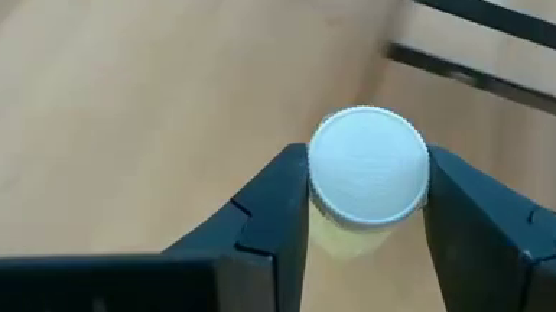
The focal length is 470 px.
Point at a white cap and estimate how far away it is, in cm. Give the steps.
Location: (368, 149)
Edges: (368, 107), (368, 227)
Apparent size = 227 - 107 = 120 px
Actual size ~ 2.6 cm
Distance = focal length * actual size / apparent size = 470 * 2.6 / 120 = 10.2 cm
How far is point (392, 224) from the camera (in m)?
0.094
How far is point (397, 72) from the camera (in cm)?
37.7
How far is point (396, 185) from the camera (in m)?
0.096
